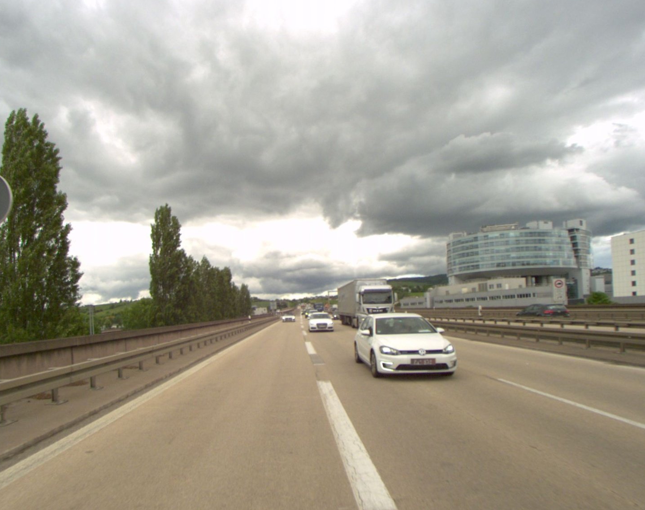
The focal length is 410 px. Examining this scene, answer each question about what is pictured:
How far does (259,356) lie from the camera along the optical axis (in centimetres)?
1479

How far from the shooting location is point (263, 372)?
11.0 metres

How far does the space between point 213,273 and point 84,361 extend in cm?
6645

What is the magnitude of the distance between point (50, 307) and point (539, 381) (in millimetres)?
26277

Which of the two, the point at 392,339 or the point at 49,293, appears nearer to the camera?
the point at 392,339

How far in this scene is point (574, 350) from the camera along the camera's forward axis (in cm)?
1436

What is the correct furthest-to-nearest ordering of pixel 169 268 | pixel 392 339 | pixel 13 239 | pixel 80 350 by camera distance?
pixel 169 268 → pixel 13 239 → pixel 392 339 → pixel 80 350

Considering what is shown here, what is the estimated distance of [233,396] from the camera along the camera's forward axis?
7841 mm

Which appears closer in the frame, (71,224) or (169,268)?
(71,224)

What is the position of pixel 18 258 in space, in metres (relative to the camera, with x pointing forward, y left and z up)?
(24.56, 19.65, -0.10)

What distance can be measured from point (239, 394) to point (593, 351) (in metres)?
11.9

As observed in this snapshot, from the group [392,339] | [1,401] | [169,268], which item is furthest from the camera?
[169,268]

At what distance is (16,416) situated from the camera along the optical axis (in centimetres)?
589

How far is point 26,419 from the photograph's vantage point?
19.0ft

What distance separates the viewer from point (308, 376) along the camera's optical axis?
35.1ft

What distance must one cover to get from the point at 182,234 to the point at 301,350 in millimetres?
41849

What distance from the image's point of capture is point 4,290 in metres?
21.8

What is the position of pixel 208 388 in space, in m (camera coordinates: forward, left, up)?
(8.70, 2.59, -3.00)

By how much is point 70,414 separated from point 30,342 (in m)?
19.9

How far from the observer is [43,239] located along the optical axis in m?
23.0

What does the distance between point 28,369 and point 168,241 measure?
48737mm

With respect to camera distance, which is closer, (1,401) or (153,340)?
(1,401)

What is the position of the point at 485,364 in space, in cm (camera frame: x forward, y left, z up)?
(1257, -484, -333)
